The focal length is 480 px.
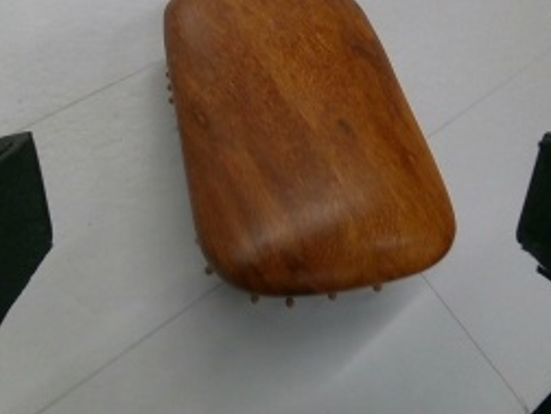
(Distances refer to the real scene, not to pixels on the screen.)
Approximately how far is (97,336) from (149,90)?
0.326 feet

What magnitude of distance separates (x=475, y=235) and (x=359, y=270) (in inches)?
3.66

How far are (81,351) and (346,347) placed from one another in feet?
0.310

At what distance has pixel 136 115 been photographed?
19.1 centimetres

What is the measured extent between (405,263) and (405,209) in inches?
0.63

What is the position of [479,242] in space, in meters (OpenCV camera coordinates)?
(0.086, 0.015, 0.205)

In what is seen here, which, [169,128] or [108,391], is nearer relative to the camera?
[108,391]

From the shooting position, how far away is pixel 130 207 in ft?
0.587

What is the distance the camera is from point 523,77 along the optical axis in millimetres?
237

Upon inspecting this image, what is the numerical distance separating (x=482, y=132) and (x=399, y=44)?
0.057 meters

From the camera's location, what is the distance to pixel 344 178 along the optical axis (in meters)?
0.141

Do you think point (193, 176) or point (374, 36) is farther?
point (374, 36)

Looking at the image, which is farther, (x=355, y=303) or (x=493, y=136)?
(x=493, y=136)

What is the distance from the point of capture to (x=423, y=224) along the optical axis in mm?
143

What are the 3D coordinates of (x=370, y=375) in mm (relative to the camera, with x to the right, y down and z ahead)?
(35, 62, 178)

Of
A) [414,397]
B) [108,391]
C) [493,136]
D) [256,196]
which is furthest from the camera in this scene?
[493,136]

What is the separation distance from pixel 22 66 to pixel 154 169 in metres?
0.070

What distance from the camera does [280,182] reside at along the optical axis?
0.139m

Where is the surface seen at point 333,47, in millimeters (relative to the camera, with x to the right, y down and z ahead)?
(20, -56, 166)

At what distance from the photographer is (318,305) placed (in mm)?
182

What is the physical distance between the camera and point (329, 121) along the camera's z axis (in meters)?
0.150

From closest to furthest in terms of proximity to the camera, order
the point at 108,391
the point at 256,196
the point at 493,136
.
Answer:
the point at 256,196, the point at 108,391, the point at 493,136

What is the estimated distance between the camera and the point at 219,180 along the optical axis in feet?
0.457
